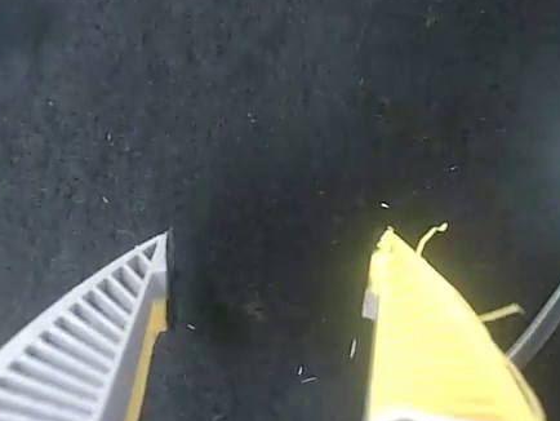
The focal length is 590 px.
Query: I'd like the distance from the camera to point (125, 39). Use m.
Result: about 0.134 m
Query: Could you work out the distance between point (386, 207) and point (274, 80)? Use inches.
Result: about 1.6 in
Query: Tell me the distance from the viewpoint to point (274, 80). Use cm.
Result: about 13.8 cm
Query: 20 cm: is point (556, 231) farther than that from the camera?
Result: no
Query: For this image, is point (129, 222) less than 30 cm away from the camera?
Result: yes
